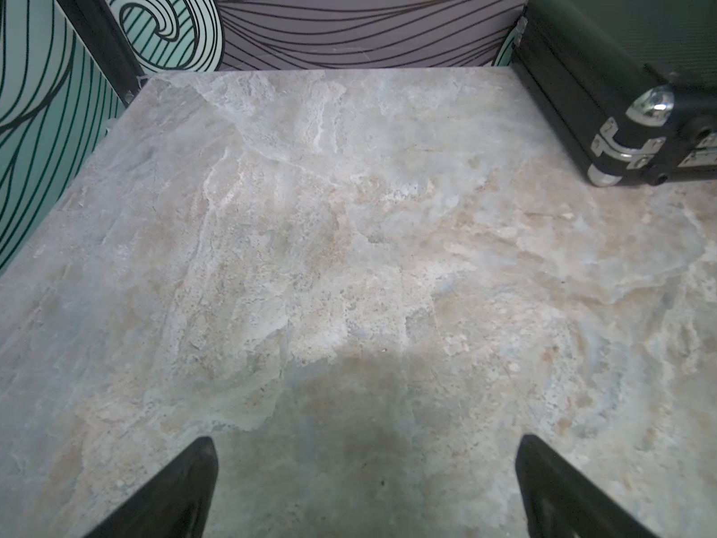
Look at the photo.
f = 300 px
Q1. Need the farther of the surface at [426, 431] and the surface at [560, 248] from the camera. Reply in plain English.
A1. My answer is the surface at [560, 248].

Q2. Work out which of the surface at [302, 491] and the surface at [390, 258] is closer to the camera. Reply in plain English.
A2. The surface at [302, 491], I think.

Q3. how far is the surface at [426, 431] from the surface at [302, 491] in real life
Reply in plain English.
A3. It comes to 6 cm.

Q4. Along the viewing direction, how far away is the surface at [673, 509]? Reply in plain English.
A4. 12 cm, roughly.

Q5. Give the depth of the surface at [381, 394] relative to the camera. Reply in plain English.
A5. Depth: 16 cm.

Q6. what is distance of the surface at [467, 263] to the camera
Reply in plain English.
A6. 20 cm from the camera.

